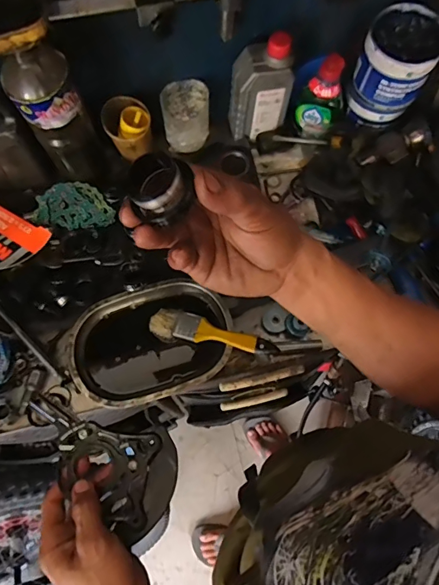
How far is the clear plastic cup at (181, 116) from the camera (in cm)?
67.8
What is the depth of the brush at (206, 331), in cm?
58.5
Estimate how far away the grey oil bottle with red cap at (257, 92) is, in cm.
63.7
